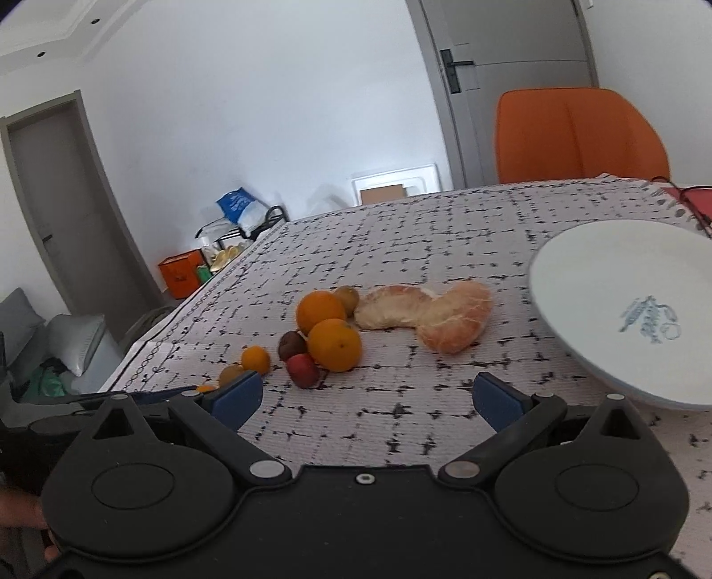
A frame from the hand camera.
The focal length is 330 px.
Not the pixel distance, the real one: how far is the spot at pixel 141,239 from the spot at pixel 378,142?
Options: 215 cm | 329 cm | 141 cm | 92 cm
215 cm
Is the spot at pixel 145,303 nearer the camera than the spot at pixel 131,113, or is it the reverse?
Options: the spot at pixel 131,113 | the spot at pixel 145,303
the spot at pixel 131,113
Estimate the real-world distance between the spot at pixel 523,51 and the spot at pixel 131,113.
Options: 256 cm | 127 cm | 518 cm | 63 cm
256 cm
closest to cam between the spot at pixel 141,239 and the spot at pixel 599,311?
Options: the spot at pixel 141,239 | the spot at pixel 599,311
the spot at pixel 599,311
Report the depth value at the spot at pixel 523,51.
Options: 71 cm | 45 cm | 28 cm | 114 cm
114 cm
i need the depth for the spot at pixel 220,29
Options: 134 cm | 200 cm
134 cm
